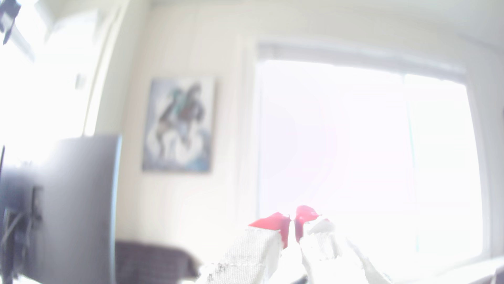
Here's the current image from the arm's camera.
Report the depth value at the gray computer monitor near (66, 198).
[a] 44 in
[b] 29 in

b

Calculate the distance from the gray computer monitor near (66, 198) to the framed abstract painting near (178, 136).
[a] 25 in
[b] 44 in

b

